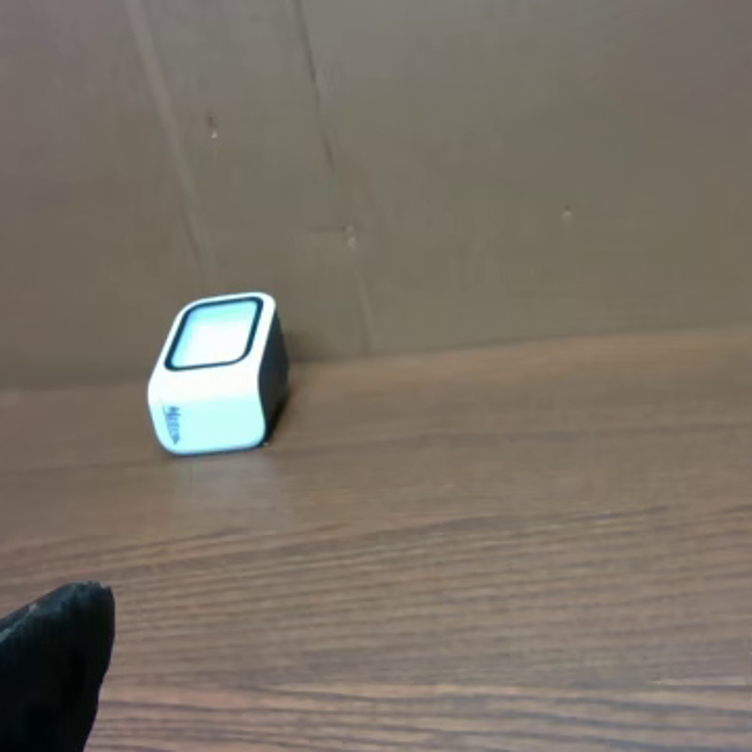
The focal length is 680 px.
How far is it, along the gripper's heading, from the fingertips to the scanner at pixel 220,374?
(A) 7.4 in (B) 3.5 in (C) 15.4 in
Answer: (C) 15.4 in
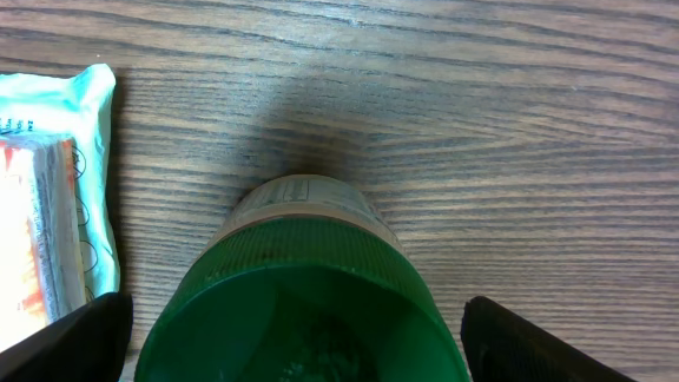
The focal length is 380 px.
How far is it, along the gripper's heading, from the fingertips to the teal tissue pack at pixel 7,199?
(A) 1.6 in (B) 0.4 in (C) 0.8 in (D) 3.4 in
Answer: (C) 0.8 in
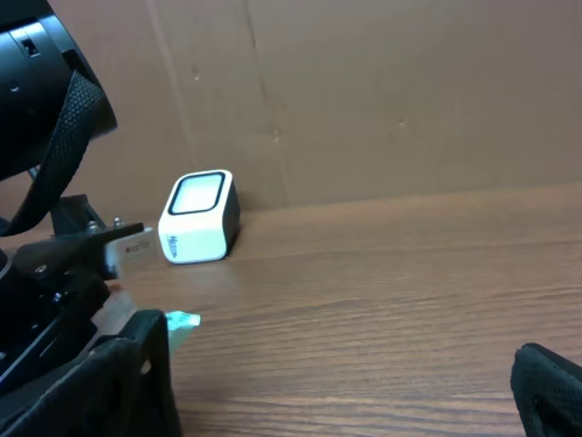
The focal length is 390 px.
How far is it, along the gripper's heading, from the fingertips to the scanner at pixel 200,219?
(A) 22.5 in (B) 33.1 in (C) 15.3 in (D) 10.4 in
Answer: (C) 15.3 in
